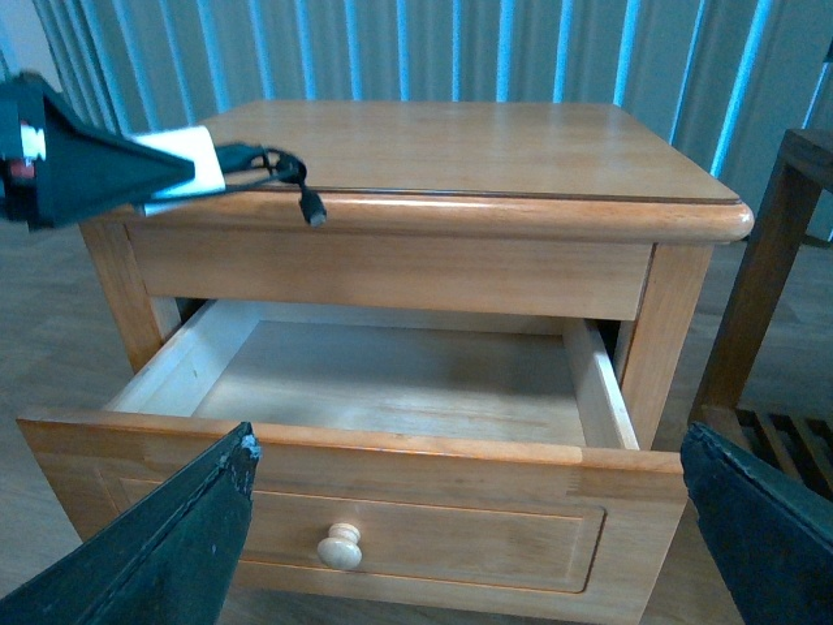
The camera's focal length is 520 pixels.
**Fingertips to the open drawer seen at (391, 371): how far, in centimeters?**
39.6

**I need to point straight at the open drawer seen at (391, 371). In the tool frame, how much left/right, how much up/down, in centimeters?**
left by 3.4 / down by 22.1

